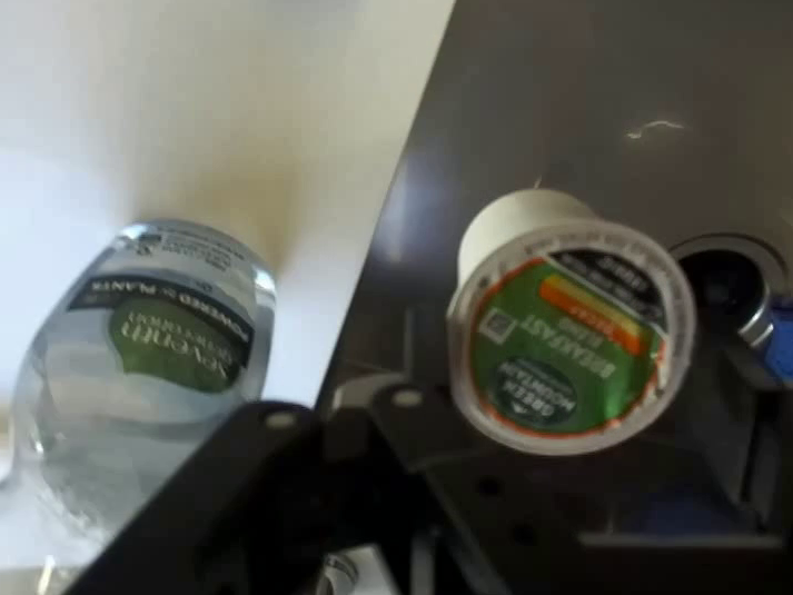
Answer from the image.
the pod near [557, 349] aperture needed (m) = 0.05
